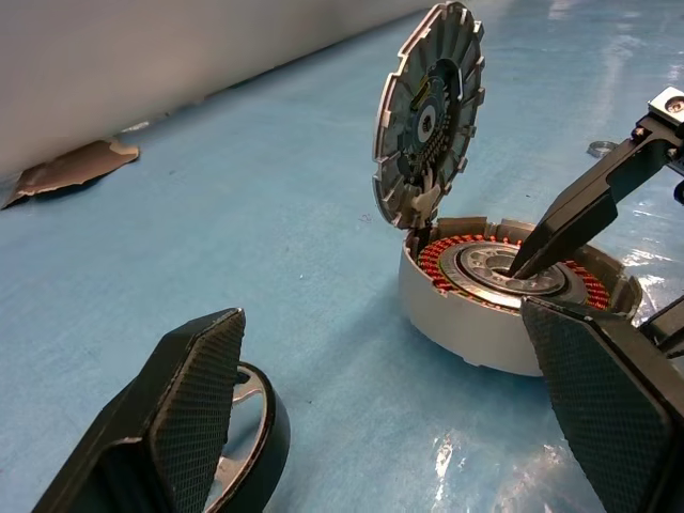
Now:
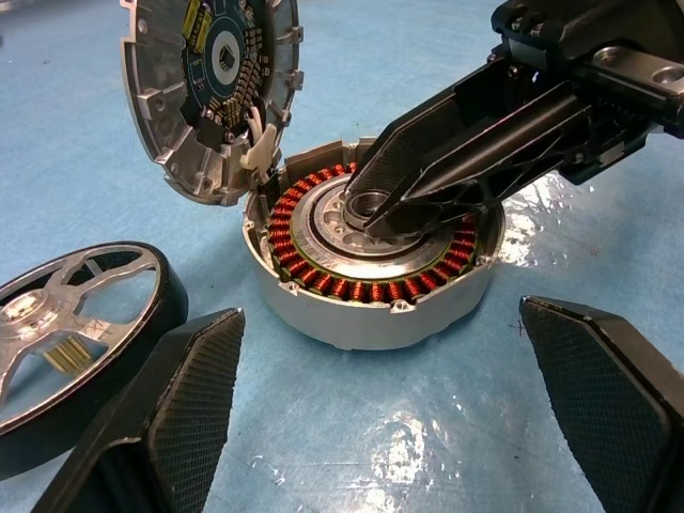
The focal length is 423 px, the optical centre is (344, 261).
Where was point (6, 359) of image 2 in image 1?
hidden
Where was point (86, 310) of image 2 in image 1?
hidden
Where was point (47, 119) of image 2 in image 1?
[171, 227]
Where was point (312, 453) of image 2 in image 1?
out of view
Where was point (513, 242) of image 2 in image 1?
hidden
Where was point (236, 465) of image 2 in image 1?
out of view
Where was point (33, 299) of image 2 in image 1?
hidden
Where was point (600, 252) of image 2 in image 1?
out of view
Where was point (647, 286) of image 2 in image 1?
out of view
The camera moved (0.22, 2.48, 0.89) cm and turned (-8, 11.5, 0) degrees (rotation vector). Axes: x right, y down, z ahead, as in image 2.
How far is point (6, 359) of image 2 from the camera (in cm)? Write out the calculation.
Match in image 1: hidden, so can't triangulate
Depth: about 11.4 cm
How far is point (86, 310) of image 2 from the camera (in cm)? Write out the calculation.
Match in image 1: hidden, so can't triangulate
Depth: about 16.0 cm
